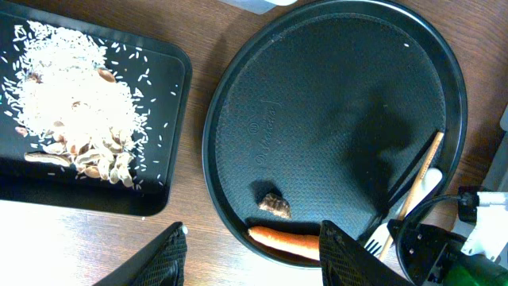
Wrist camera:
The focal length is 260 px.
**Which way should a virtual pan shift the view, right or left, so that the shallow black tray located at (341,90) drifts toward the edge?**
left

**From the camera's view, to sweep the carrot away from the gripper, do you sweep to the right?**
yes

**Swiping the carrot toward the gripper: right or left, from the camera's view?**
left

